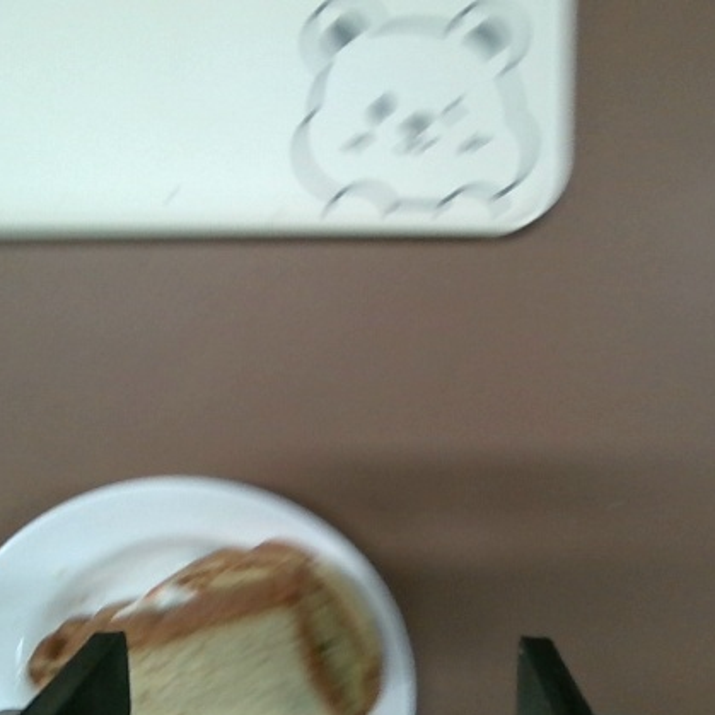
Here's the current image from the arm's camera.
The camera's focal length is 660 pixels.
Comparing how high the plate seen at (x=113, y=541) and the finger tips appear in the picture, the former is higher.
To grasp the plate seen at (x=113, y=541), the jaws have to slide left.
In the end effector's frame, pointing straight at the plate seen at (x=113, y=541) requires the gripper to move down.
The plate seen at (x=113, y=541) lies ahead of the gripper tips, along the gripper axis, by 16 centimetres.
